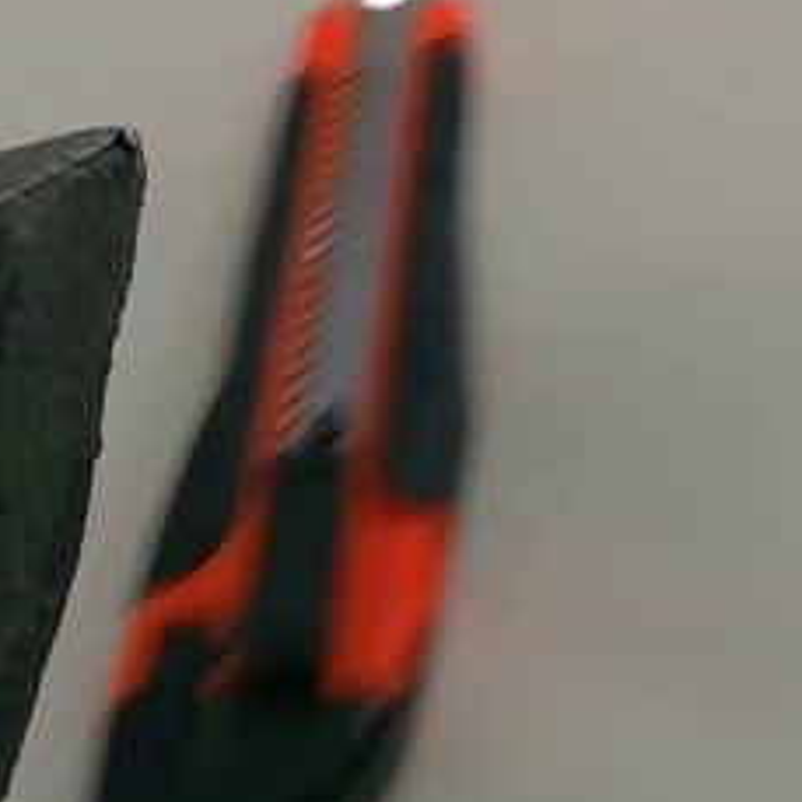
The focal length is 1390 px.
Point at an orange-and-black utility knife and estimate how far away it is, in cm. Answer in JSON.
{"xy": [316, 439], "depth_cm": 17.7}
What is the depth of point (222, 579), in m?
0.168
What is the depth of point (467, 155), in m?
0.222
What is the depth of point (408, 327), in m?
0.188
